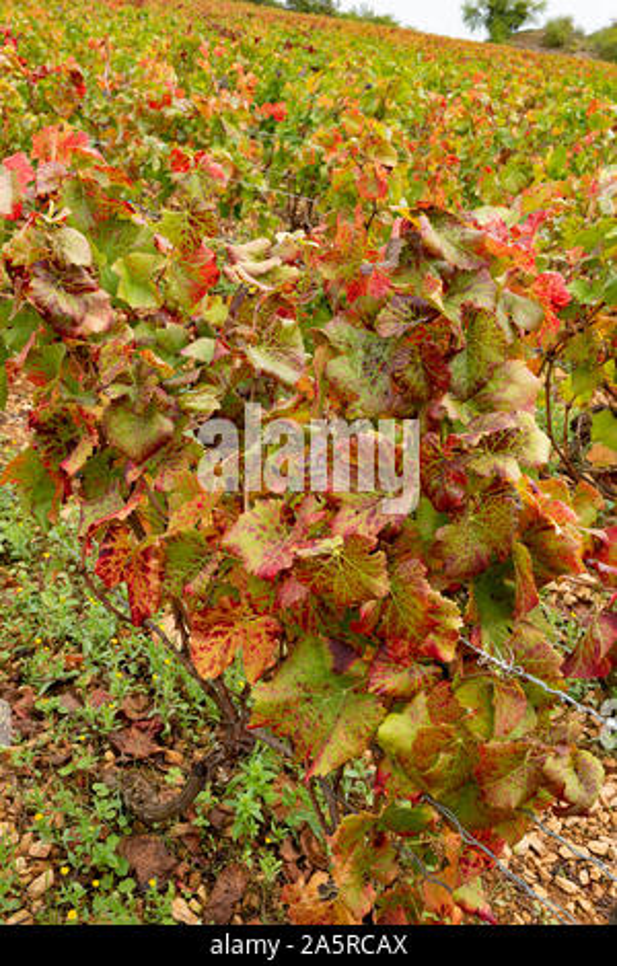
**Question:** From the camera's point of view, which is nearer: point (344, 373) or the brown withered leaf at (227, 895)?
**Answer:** Point (344, 373)

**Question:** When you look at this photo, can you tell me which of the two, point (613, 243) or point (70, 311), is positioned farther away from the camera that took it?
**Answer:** Point (613, 243)

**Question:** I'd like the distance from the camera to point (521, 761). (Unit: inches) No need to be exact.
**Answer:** 35 in

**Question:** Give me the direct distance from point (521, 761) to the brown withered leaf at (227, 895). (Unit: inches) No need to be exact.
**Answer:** 35 in

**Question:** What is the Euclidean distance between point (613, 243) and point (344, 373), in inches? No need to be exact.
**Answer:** 22 in

